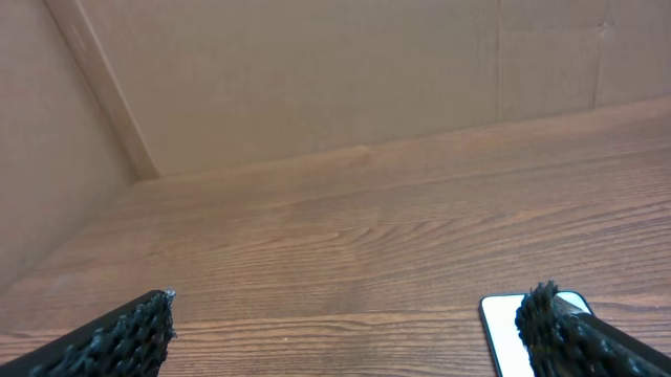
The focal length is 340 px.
How far are the tips of the gripper jaws from the phone at (499, 305)?
=> Looks like 9 inches.
